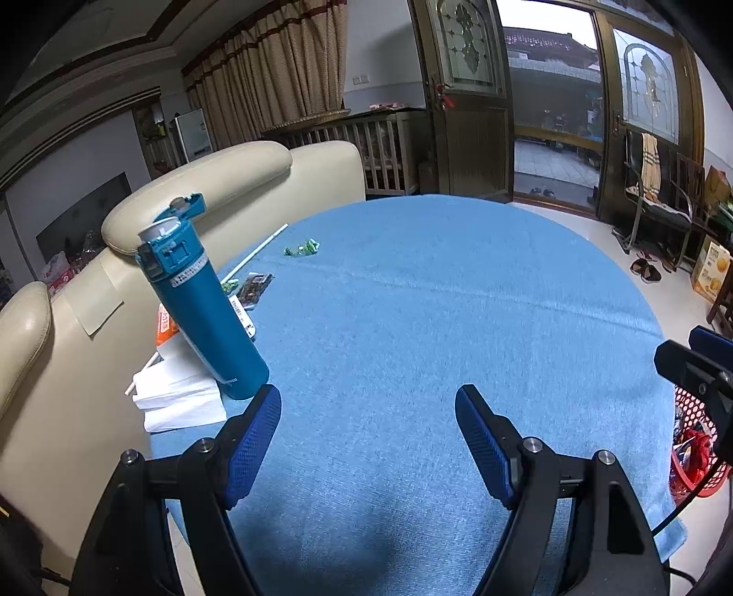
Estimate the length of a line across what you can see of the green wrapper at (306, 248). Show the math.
Physical span ≈ 7.4 cm
Opposite edges: (286, 256), (319, 244)
Span in the image = √((319 − 286)² + (256 − 244)²) = 35 px
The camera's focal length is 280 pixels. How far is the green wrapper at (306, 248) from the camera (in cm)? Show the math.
Distance from the camera = focal length × physical span / span in the image = 280 × 7.4 / 35 = 59.2 cm
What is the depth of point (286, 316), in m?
0.414
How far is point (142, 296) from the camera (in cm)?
44.9
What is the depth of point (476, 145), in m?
1.705
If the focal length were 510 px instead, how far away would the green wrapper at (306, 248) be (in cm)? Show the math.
Distance from the camera = focal length × physical span / span in the image = 510 × 7.4 / 35 = 107.8 cm
